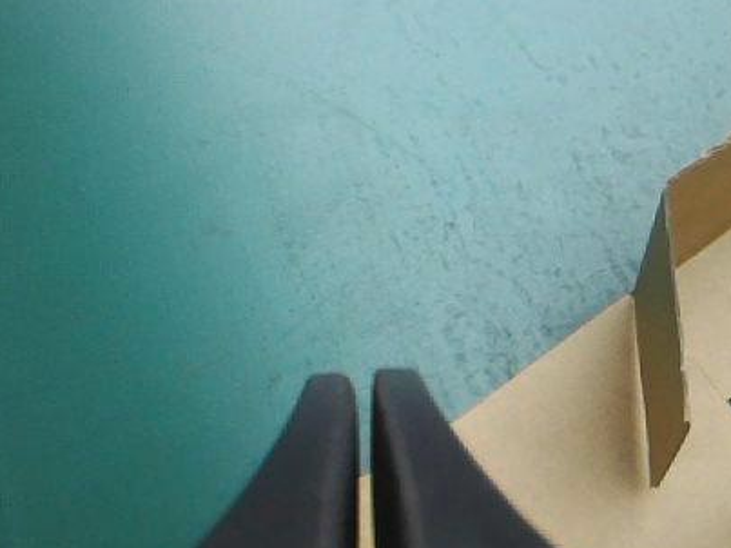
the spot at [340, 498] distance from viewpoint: 88 millimeters
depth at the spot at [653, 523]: 341 millimeters
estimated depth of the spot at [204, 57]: 462 millimeters
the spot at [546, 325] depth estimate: 399 millimeters
